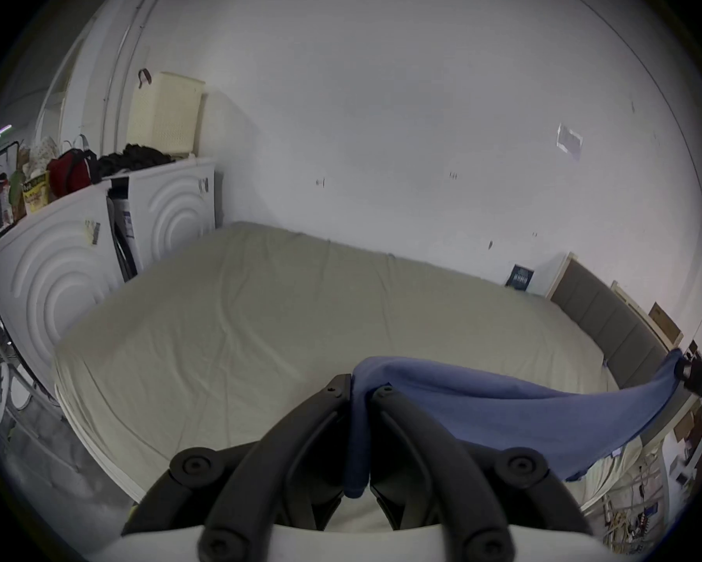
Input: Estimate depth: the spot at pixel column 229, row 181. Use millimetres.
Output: 1117
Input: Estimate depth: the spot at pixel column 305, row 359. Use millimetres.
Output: 467
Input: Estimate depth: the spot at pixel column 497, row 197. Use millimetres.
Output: 942
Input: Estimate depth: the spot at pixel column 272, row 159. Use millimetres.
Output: 1030
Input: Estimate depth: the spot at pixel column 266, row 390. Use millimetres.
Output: 382
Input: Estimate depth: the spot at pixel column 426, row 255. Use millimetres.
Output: 1161
